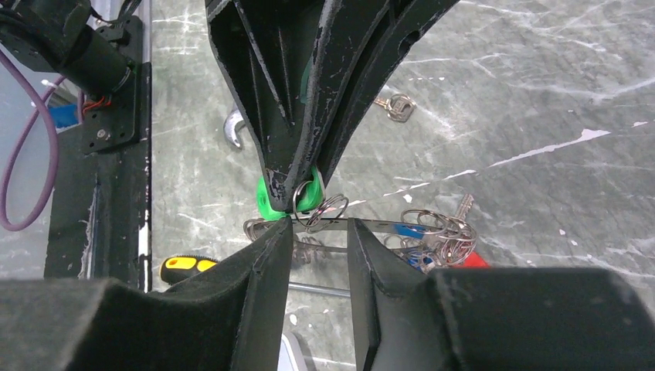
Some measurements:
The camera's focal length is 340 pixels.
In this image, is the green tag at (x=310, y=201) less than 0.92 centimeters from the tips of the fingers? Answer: No.
